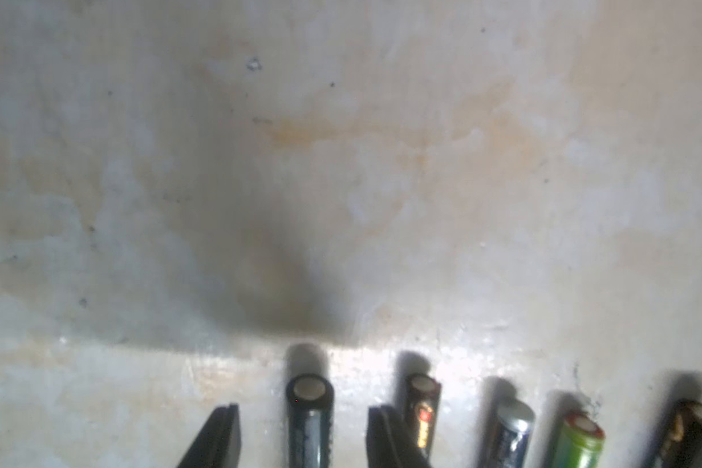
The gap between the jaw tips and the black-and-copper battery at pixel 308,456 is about 1.7 centimeters.
